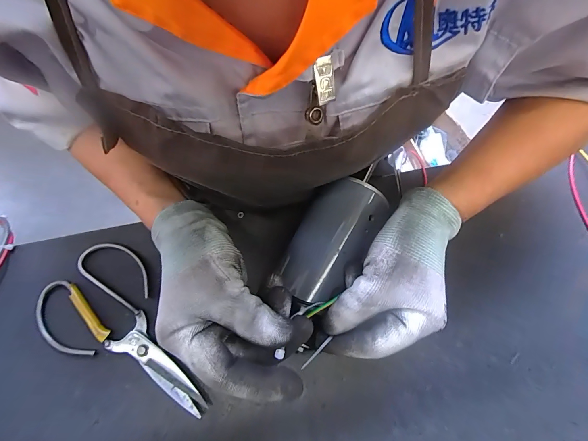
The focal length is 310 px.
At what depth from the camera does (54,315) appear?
331 millimetres

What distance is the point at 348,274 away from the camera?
26.7cm

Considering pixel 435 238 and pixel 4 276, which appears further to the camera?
pixel 4 276

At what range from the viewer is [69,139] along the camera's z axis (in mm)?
296

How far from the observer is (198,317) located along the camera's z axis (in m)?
0.205

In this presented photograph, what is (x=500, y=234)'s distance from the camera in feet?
1.186

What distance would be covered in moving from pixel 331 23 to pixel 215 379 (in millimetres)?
202

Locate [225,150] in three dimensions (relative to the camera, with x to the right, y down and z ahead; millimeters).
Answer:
(-39, -41, 181)

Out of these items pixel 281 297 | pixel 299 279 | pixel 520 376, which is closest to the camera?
pixel 281 297

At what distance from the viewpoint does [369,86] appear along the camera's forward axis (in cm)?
17.8

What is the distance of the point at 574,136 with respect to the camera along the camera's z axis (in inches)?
9.80

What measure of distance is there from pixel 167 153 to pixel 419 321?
20.4 centimetres

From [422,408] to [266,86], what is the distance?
1.057ft

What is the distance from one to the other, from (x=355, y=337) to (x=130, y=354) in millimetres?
228

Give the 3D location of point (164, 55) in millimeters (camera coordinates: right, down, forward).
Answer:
(-69, -88, 168)

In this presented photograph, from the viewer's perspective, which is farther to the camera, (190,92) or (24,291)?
(24,291)

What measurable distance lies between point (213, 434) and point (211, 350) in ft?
0.510

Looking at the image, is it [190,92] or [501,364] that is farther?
[501,364]

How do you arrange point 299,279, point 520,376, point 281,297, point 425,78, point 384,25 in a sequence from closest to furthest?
point 384,25 < point 425,78 < point 281,297 < point 299,279 < point 520,376

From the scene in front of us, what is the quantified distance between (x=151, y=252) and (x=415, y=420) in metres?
0.322

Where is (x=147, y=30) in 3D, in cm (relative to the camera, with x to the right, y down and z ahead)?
(-7.8, -10.2, 16.8)

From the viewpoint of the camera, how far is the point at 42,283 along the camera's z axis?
33.2 centimetres

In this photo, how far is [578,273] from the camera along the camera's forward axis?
0.355 metres
